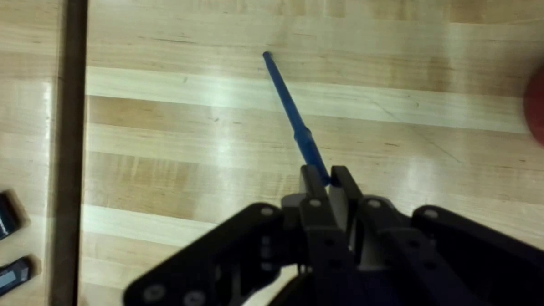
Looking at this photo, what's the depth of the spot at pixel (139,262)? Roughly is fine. 32 centimetres.
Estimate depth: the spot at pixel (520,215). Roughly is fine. 26 centimetres.
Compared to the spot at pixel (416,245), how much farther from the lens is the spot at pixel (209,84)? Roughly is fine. 19 centimetres.
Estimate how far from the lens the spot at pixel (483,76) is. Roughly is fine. 26 centimetres.
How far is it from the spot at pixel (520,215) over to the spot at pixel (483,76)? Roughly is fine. 11 centimetres.
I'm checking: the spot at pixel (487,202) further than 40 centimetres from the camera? No.
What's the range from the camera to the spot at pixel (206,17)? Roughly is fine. 28 centimetres.
